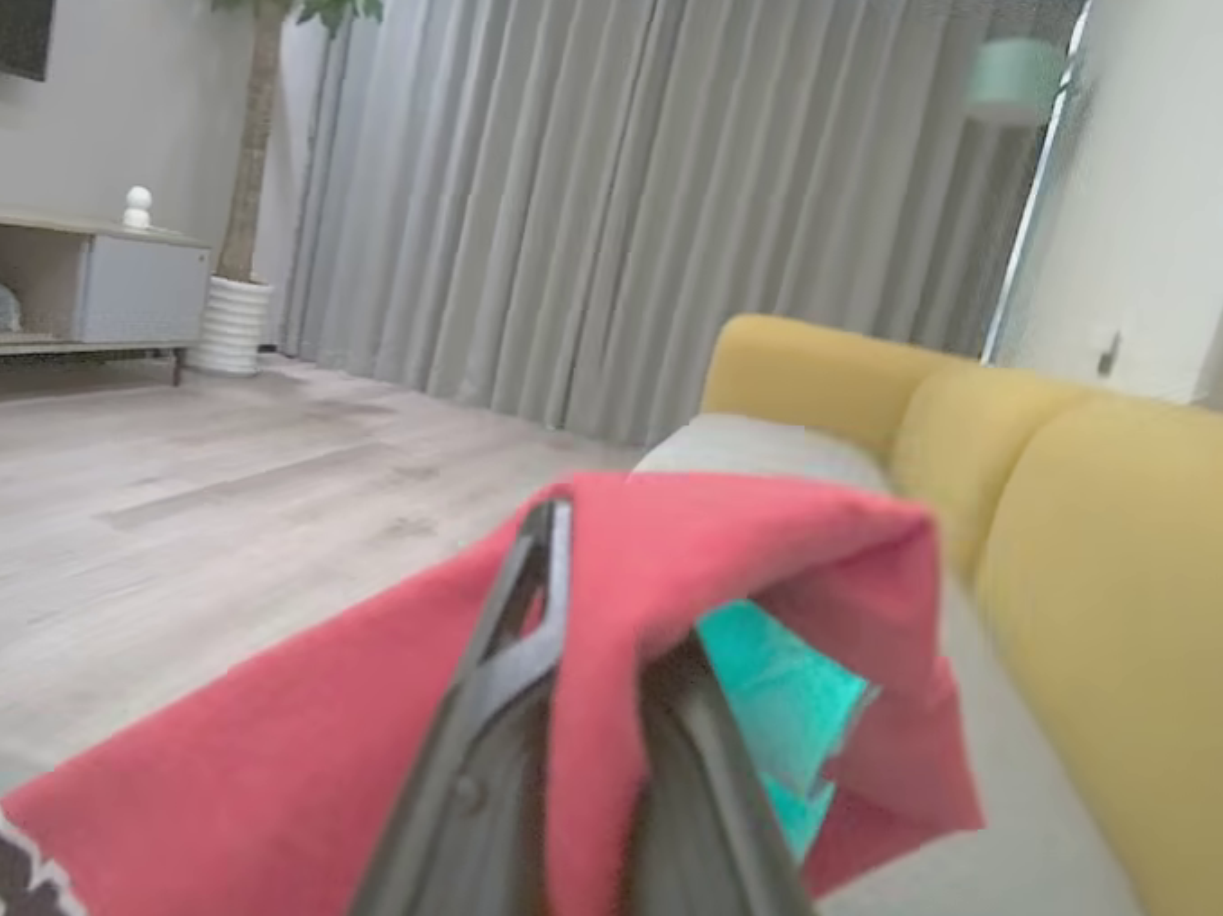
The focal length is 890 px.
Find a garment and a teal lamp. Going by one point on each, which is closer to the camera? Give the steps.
Garment: at (128, 902), depth ≈ 12.0 cm
Teal lamp: at (1018, 64), depth ≈ 273.8 cm
Depths: 12.0 < 273.8
Answer: garment
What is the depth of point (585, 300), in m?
3.715
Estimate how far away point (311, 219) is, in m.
3.960
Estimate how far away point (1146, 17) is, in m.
2.396
